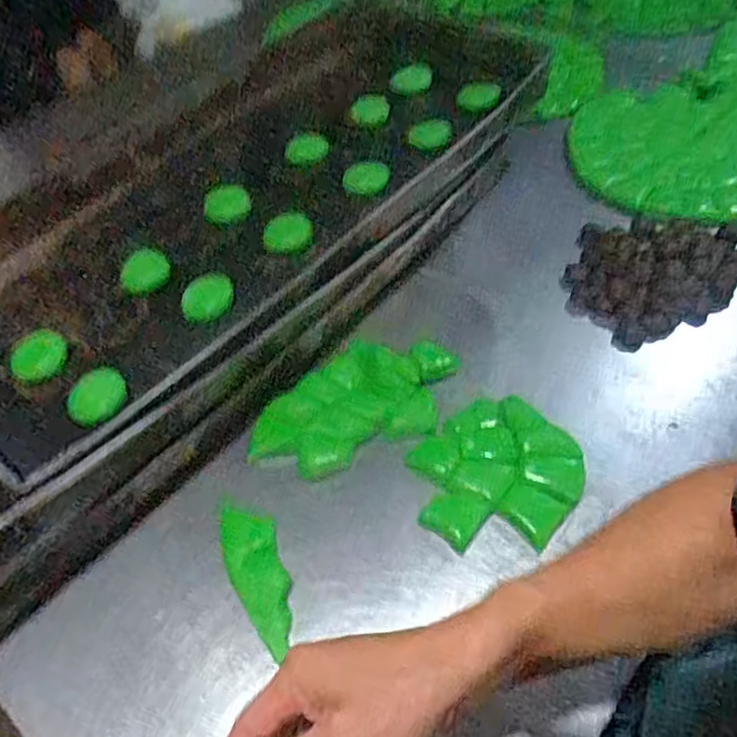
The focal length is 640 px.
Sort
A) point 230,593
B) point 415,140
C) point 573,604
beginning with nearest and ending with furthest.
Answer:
point 573,604 < point 230,593 < point 415,140

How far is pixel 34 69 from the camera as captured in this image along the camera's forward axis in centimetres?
63.4

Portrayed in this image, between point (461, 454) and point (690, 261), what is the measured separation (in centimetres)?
38.0

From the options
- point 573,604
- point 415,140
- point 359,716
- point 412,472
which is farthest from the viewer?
point 415,140

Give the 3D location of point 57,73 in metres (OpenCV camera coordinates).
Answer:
(-0.309, -0.293, 0.631)

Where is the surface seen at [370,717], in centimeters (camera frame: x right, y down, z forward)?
(0.1, 16.4, 29.9)

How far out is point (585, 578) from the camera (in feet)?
1.15

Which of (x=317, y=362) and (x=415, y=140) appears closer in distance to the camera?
(x=317, y=362)

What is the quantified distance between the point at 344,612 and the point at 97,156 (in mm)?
534

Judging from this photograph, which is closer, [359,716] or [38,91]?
[359,716]

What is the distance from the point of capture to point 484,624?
326mm

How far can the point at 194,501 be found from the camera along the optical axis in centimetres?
59.7

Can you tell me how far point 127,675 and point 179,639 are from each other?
0.158ft

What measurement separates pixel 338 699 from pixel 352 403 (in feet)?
1.15

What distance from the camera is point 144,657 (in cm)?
52.8

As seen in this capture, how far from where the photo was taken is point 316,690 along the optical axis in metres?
0.31

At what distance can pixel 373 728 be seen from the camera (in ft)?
0.97

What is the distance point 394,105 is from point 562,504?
436mm

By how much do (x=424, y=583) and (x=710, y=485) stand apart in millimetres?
255

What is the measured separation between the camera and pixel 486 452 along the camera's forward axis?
1.954ft

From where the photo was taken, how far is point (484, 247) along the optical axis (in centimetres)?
72.9

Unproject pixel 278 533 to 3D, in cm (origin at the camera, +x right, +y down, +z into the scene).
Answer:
(-8.1, 14.9, 57.5)

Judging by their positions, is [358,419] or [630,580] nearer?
[630,580]
